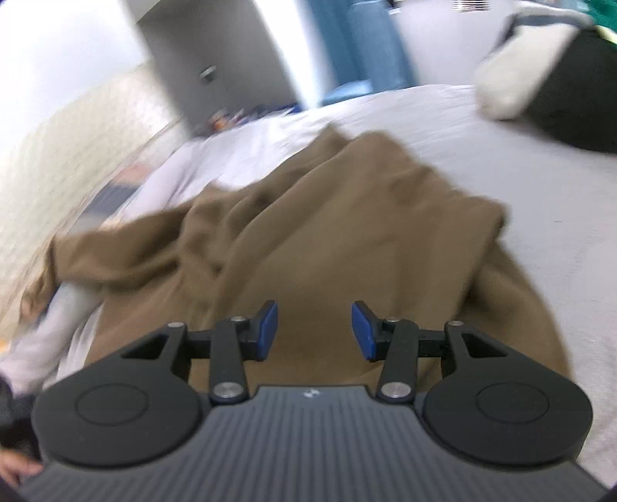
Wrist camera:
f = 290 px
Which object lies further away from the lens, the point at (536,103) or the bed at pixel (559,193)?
The point at (536,103)

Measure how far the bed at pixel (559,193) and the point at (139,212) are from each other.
83.9 cm

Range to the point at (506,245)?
26.0 cm

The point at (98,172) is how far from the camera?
83.5 cm

